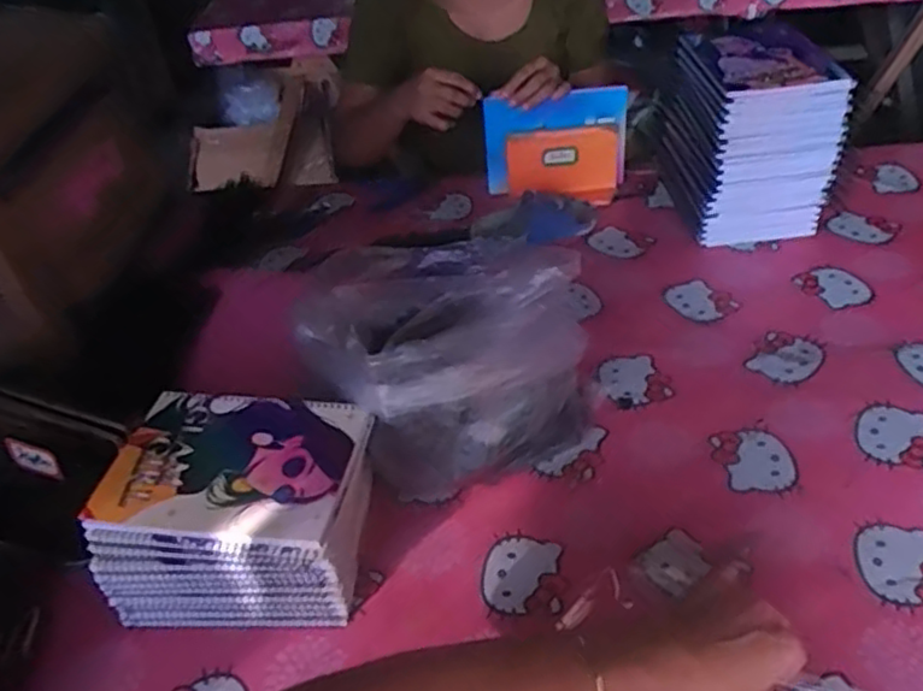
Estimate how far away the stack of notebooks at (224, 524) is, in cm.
66.6
